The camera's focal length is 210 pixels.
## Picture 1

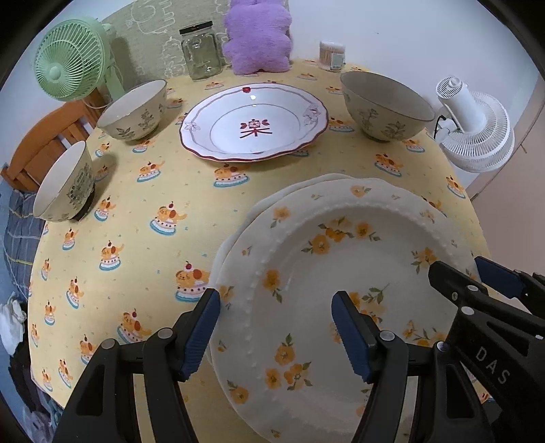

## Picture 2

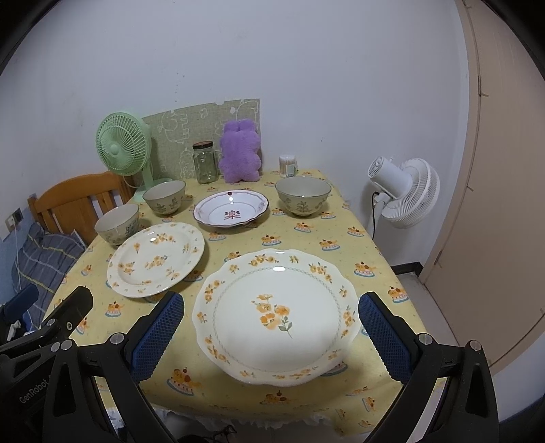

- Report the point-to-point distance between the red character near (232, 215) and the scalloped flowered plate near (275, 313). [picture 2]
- around 28.9 cm
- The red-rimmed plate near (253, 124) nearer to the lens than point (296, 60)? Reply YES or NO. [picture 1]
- YES
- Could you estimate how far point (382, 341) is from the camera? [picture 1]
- around 6.6 cm
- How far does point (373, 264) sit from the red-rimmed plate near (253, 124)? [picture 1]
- around 21.9 cm
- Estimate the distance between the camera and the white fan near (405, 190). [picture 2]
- around 63.5 cm
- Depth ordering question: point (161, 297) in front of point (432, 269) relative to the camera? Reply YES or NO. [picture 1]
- NO
